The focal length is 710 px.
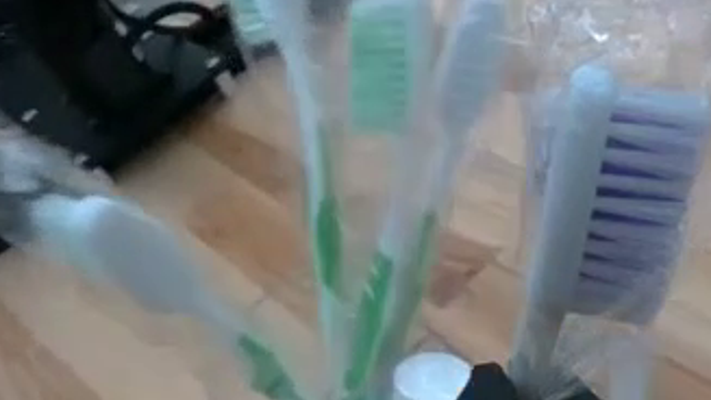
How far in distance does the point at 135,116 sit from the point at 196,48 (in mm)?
70

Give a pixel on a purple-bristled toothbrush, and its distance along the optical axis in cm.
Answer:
(633, 166), 8.3 cm

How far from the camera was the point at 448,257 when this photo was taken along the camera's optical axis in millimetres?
326

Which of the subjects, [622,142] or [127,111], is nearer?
[622,142]

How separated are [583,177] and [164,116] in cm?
44.7

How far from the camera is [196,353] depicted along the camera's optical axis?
346 millimetres

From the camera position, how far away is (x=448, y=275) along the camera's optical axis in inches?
12.51

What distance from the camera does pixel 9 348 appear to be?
1.334 feet

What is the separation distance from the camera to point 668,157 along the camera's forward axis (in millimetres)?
82

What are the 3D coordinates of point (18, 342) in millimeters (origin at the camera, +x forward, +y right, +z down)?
(407, -182, 79)

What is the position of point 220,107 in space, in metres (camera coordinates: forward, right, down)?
(0.511, -0.090, -0.062)

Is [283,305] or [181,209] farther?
[181,209]

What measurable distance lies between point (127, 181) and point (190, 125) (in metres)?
0.057

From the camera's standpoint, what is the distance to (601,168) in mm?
84

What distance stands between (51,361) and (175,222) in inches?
3.94

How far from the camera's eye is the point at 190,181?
459 mm

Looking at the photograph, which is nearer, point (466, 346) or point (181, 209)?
point (466, 346)

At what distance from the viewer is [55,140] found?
1.695ft
